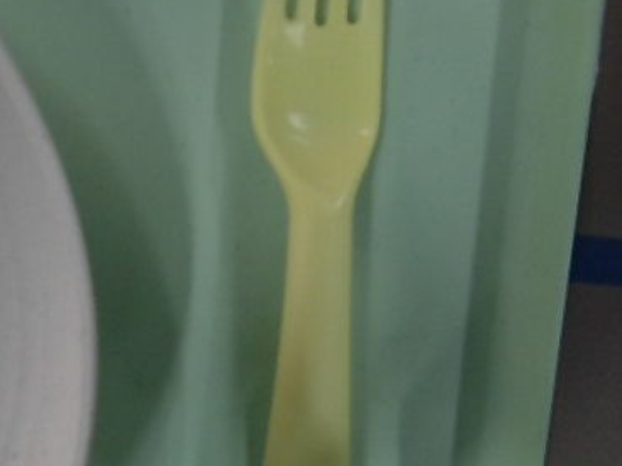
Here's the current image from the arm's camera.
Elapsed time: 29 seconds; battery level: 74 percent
Q: 8 cm: is the fork near (321, 148) farther than that from the camera? (Y/N)
A: Y
Q: Checking: how far is the fork near (321, 148) from pixel (129, 458)? [centimetres] Digits only.
A: 7.7
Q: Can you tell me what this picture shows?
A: A yellow plastic fork lies on a pale green tray-like surface, with part of a white curved object on the left.
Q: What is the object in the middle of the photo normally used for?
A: It is used for picking up food and eating it.
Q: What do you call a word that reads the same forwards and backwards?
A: A palindrome
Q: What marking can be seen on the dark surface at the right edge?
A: A blue stripe
Q: Estimate the distance that separates pixel (317, 400) and pixel (456, 39). [centimetres] Digits only.
A: 7.7
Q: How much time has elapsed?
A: The elapsed time is 29 seconds.
